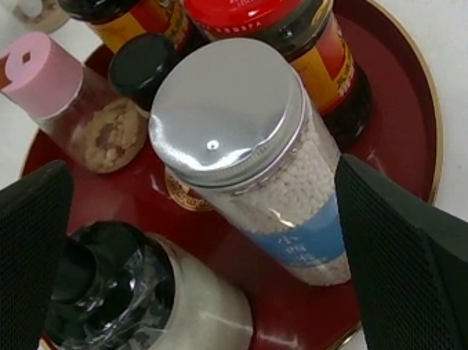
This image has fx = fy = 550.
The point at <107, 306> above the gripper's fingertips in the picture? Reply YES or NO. NO
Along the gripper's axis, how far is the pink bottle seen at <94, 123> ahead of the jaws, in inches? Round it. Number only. 6
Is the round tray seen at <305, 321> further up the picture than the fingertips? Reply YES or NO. NO
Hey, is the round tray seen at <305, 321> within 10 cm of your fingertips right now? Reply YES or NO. NO
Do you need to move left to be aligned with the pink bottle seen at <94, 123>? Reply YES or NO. YES
